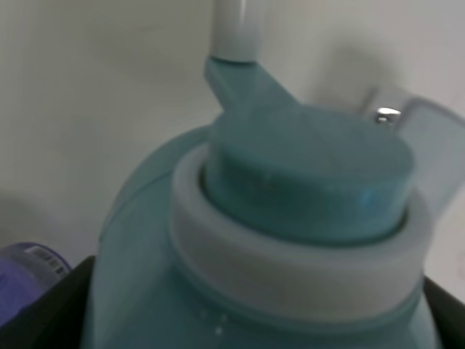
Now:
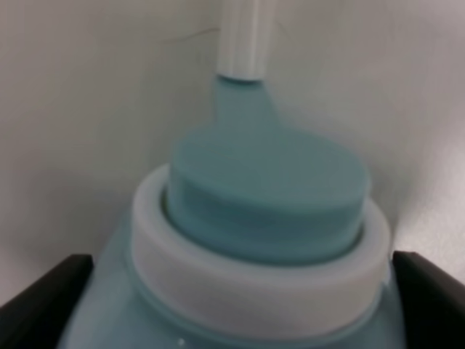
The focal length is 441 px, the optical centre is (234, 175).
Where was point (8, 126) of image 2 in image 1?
[62, 75]
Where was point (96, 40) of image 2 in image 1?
[108, 35]
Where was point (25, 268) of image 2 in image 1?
[56, 156]
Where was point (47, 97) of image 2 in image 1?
[83, 61]
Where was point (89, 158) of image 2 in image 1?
[98, 90]
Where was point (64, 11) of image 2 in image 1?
[96, 24]
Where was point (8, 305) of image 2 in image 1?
on the gripper
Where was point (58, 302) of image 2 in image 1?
on the gripper
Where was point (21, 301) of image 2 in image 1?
on the gripper
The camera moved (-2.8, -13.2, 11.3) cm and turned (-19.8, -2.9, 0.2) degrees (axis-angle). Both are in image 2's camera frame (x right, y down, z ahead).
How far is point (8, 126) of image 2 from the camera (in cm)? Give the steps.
Same point in image 1: (62, 75)
Lens distortion: small
Corrected for the turn = (62, 75) rotated by (19.8, 2.9, -0.2) degrees = (62, -102)
Disparity in y = -102 - 126 = -228 px
Pixels from centre = -102 - 175 = -277 px
Depth = (focal length * move down - pixels from centre * move ahead) / disparity = (441 * (-13.2) - (-277) * 11.3) / (-228) = (-5821.2 - (-3130.1)) / (-228) = -2691.1 / (-228) = 11.8 cm
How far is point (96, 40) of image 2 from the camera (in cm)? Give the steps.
Same point in image 1: (108, 35)
Lens distortion: small
Corrected for the turn = (108, 35) rotated by (19.8, 2.9, -0.2) degrees = (109, -158)
Disparity in y = -158 - 40 = -198 px
Pixels from centre = -158 - 175 = -333 px
Depth = (focal length * move down - pixels from centre * move ahead) / disparity = (441 * (-13.2) - (-333) * 11.3) / (-198) = (-5821.2 - (-3762.9)) / (-198) = -2058.3 / (-198) = 10.4 cm
